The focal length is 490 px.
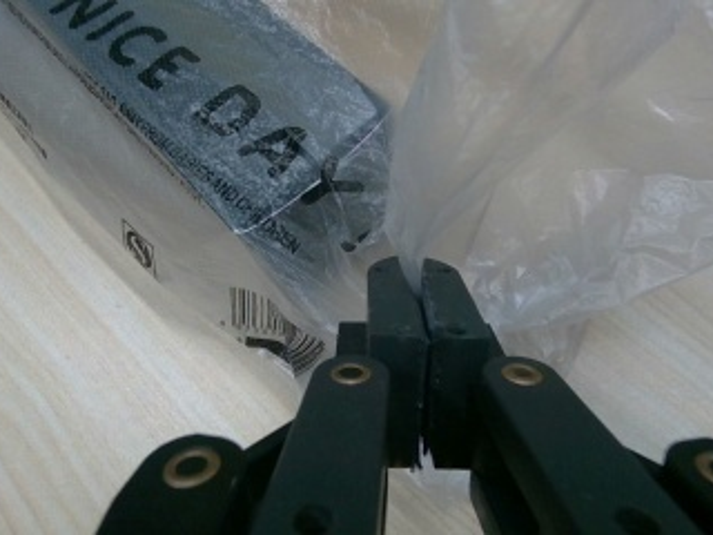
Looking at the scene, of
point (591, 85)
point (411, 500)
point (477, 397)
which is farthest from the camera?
point (591, 85)

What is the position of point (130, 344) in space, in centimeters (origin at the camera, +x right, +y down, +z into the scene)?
(-7.5, 2.5, 16.1)

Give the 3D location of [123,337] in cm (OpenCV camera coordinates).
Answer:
(-7.7, 2.3, 16.2)

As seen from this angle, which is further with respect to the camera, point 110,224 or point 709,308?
point 110,224

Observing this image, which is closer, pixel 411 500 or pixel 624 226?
pixel 411 500

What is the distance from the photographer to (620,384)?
0.139 metres

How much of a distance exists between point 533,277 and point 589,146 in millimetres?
58

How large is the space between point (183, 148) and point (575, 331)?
11.8 cm

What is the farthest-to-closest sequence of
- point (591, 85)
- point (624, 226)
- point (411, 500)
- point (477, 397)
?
point (591, 85), point (624, 226), point (411, 500), point (477, 397)

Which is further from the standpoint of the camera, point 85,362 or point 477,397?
point 85,362

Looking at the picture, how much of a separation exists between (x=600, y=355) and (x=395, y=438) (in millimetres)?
91

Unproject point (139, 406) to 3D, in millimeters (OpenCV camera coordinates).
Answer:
(-68, 44, 154)

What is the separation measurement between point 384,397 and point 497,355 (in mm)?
25

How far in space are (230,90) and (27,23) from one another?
3.21 inches

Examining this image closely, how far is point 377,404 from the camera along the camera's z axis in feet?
0.211

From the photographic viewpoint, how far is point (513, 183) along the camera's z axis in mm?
165

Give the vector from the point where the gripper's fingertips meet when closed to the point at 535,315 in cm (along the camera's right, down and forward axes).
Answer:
(4.1, 0.8, 2.8)

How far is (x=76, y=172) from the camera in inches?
6.16

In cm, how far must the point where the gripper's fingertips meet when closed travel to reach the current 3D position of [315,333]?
3.3

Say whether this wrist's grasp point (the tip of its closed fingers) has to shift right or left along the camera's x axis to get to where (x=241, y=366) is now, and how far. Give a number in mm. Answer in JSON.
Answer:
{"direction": "left", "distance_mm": 48}

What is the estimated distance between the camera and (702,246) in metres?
0.144

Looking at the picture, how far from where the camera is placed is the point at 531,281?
5.79 inches

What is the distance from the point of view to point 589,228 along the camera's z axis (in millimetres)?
155

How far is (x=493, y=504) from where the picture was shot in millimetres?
67

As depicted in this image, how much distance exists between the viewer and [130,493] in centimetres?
5.3

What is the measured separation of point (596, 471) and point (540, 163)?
136 millimetres

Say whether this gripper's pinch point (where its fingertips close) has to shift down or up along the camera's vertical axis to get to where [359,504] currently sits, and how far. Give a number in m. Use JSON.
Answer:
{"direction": "down", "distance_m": 0.017}
